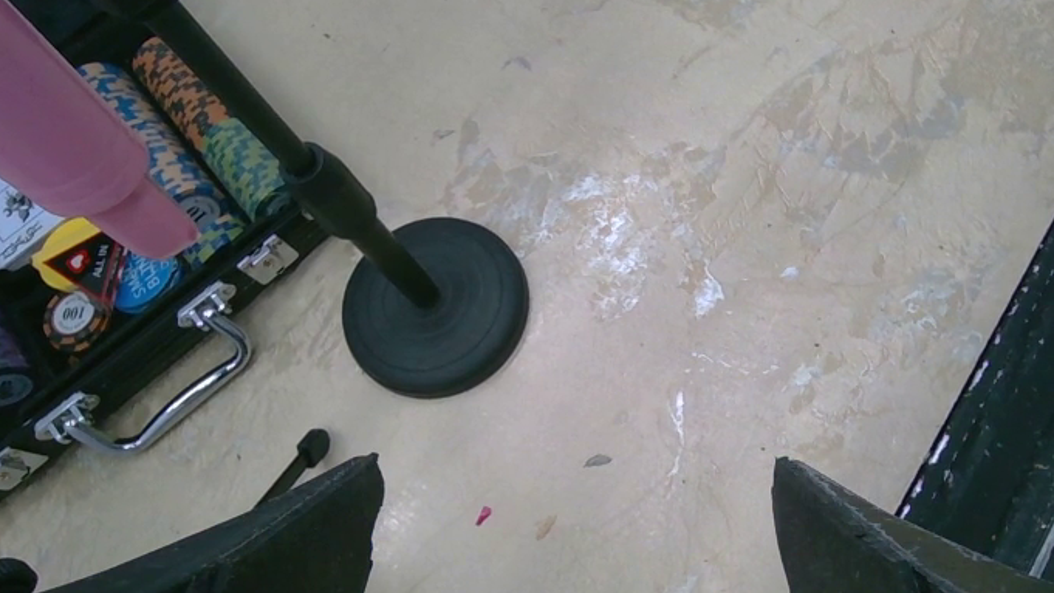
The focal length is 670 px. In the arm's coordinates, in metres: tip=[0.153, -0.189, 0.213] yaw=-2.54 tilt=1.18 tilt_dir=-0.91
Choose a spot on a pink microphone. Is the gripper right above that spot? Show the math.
Pink microphone: at (34, 126)
Spot straight below the gripper: (650, 537)
Offset right in the picture ≈ -0.129 m
Offset up in the picture ≈ 0.079 m
Picture right, in the arm's axes = (cos(yaw), sin(yaw)) = (cos(-2.54), sin(-2.54)) = (-0.824, -0.566)
Picture up, in the arm's axes = (-sin(yaw), cos(yaw)) = (0.566, -0.824)
Move = offset right * picture right + offset up * picture up = -0.129 * (-0.824, -0.566) + 0.079 * (0.566, -0.824) = (0.151, 0.008) m
Goal = tip + move = (0.153, -0.189) + (0.151, 0.008) = (0.304, -0.181) m
Distance to move = sqrt(0.151^2 + 0.008^2) = 0.151 m
Lined up (within 0.02 m)? 0.151 >= 0.02, so no
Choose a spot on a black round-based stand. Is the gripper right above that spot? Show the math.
Black round-based stand: at (431, 350)
Spot straight below the gripper: (650, 537)
Offset right in the picture ≈ -0.118 m
Offset up in the picture ≈ 0.100 m
Picture right, in the arm's axes = (cos(yaw), sin(yaw)) = (cos(-2.54), sin(-2.54)) = (-0.824, -0.566)
Picture up, in the arm's axes = (-sin(yaw), cos(yaw)) = (0.566, -0.824)
Move = offset right * picture right + offset up * picture up = -0.118 * (-0.824, -0.566) + 0.100 * (0.566, -0.824) = (0.154, -0.016) m
Goal = tip + move = (0.153, -0.189) + (0.154, -0.016) = (0.307, -0.205) m
Distance to move = sqrt(0.154^2 + (-0.016)^2) = 0.155 m
Lined up (within 0.02 m)? 0.155 >= 0.02, so no
